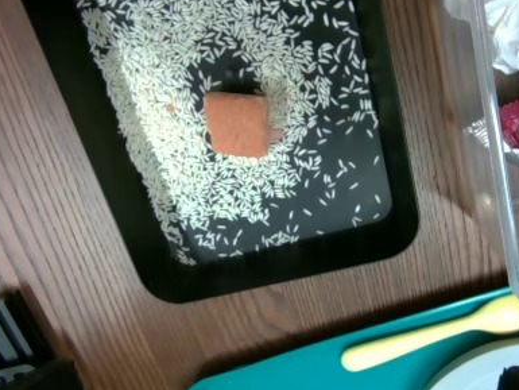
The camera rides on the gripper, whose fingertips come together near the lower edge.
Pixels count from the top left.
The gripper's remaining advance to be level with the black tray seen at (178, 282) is 19.5 cm.
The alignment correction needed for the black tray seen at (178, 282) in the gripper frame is 8.0 cm left and 10.2 cm down.
